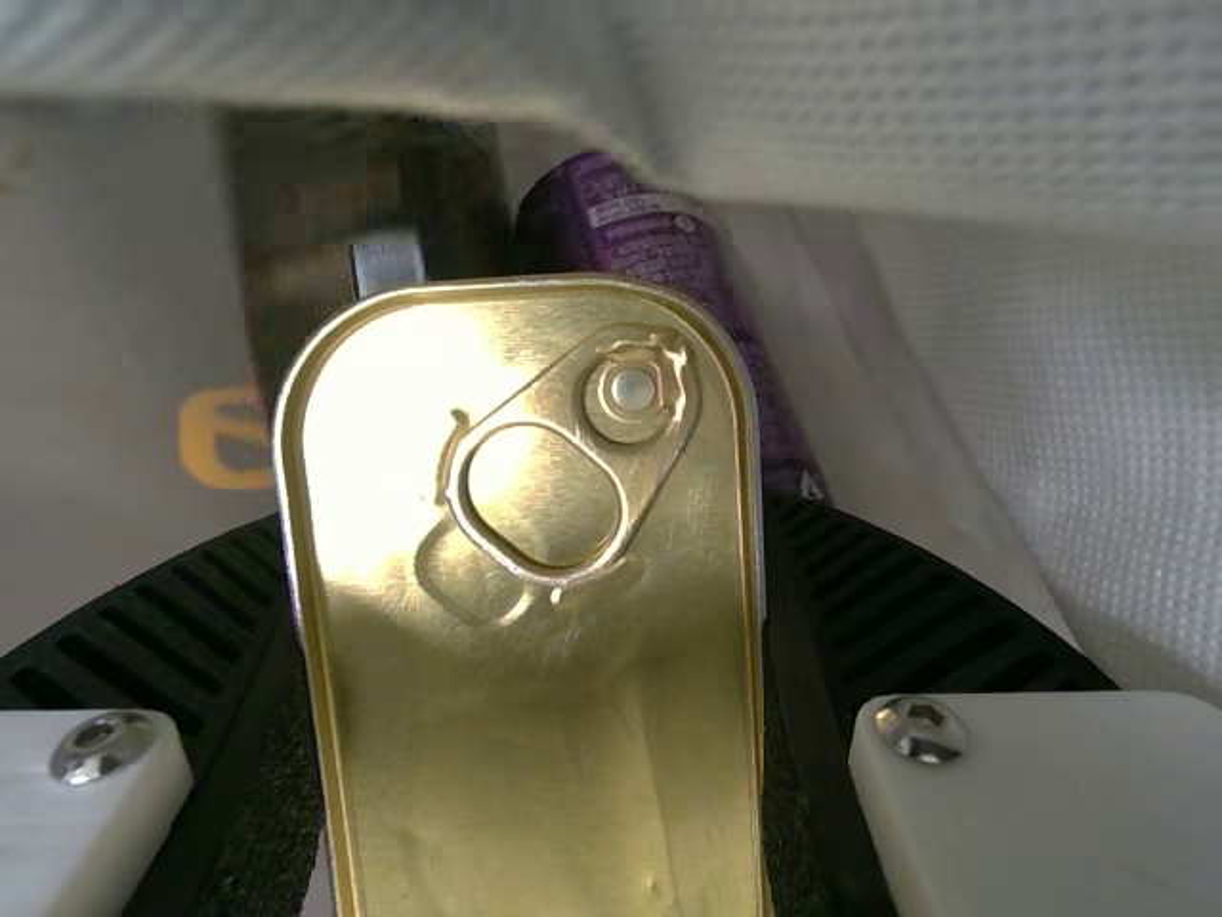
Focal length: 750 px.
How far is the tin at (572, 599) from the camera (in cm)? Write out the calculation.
Actual size ≈ 5.3 cm
Endpoints: (299, 610), (761, 592)
Size in the image = √((761 − 299)² + (610 − 592)²) = 462 px
Distance = focal length × actual size ÷ size in the image = 750 × 5.3 ÷ 462 = 8.6 cm
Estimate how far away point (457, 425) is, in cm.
8.4
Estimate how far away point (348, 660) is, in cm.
8.6
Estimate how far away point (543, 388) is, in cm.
8.5
